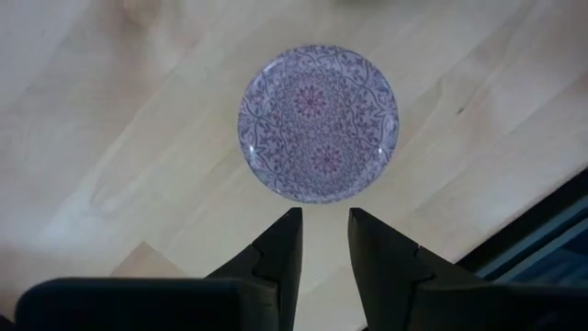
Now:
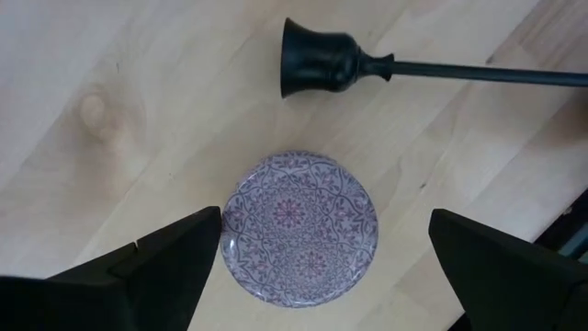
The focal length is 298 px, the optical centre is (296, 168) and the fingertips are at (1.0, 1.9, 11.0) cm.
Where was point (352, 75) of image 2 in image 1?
out of view
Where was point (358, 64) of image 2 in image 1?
out of view
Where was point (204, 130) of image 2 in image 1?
[243, 24]
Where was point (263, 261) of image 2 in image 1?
[279, 150]
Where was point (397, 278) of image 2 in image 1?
[417, 203]
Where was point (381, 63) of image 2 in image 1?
out of view
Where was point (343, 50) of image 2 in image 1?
out of view
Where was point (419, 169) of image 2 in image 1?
[459, 92]
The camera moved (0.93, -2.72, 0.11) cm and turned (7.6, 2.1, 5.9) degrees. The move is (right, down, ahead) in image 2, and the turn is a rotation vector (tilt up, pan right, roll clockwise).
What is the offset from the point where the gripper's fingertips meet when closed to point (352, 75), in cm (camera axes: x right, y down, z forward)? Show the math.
Same point in image 1: out of view, so can't triangulate
Depth by eye ~ 12.3 cm
Right of the camera = (x - centre x) * depth / focal length = (352 - 296) * 12.3 / 298 = 2.3 cm
Down from the camera = (y - centre y) * depth / focal length = (75 - 168) * 12.3 / 298 = -3.8 cm
From the fingertips = (right, down, depth) - fingertips = (2.3, -3.8, 12.3) - (1.0, 1.9, 11.0) = (1.3, -5.7, 1.3) cm
Between the fingers? no
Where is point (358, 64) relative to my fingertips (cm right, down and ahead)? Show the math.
Same point in image 1: out of view, so can't triangulate
Depth by eye ~ 12.2 cm
Right of the camera = (x - centre x) * depth / focal length = (358 - 296) * 12.2 / 298 = 2.5 cm
Down from the camera = (y - centre y) * depth / focal length = (64 - 168) * 12.2 / 298 = -4.3 cm
From the fingertips = (right, down, depth) - fingertips = (2.5, -4.3, 12.2) - (1.0, 1.9, 11.0) = (1.5, -6.2, 1.2) cm
Between the fingers? no
